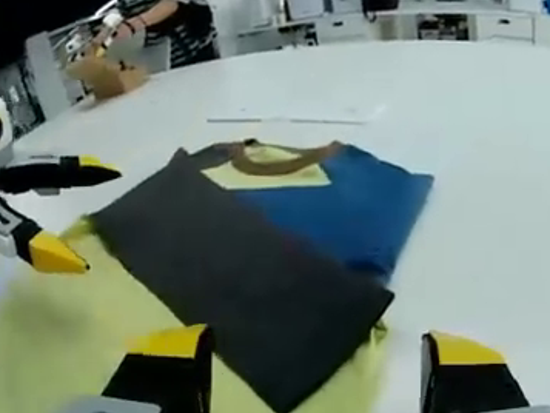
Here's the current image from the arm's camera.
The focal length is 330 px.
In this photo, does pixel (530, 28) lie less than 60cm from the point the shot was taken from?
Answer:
no
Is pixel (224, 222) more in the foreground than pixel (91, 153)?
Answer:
yes
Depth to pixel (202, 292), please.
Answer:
Roughly 22.2cm from the viewpoint.
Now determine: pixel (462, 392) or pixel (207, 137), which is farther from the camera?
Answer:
Looks like pixel (207, 137).
